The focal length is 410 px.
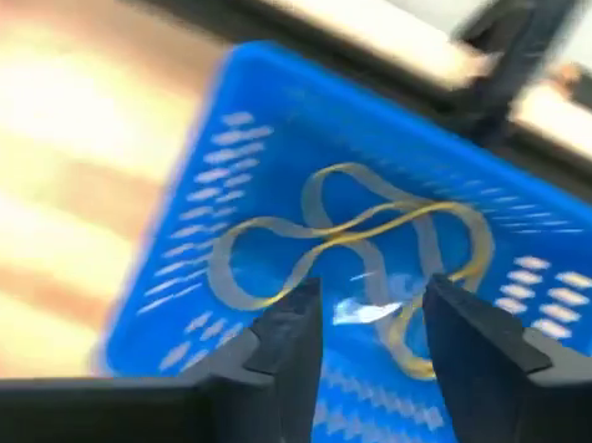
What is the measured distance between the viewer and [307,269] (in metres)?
0.183

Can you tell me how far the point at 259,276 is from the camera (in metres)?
0.184

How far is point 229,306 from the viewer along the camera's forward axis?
18.5 centimetres

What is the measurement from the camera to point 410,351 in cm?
18.5

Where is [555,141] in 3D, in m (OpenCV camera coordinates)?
(0.108, -0.034, 0.157)

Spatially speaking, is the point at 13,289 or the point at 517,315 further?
the point at 13,289

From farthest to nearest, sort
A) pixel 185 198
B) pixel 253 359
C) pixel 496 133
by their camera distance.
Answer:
pixel 496 133
pixel 185 198
pixel 253 359

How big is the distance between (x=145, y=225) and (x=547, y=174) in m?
0.177

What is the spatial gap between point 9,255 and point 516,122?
225 millimetres

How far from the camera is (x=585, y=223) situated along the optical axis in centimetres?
12.6

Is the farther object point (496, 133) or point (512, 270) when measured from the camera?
point (512, 270)

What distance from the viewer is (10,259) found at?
0.626 ft

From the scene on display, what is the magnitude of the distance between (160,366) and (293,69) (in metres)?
0.107

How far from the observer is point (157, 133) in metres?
0.184

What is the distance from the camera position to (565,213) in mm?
127

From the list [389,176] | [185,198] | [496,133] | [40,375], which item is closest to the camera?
[185,198]

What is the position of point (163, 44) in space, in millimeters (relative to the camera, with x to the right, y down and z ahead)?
(-56, -76, 180)

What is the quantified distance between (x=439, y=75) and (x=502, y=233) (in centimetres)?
7.6

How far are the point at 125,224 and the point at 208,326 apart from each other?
0.195 feet

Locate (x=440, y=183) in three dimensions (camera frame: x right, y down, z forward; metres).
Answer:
(0.060, -0.016, 0.161)

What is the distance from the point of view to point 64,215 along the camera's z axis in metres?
0.188

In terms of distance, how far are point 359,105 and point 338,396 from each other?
114mm

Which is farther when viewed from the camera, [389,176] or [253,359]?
[389,176]
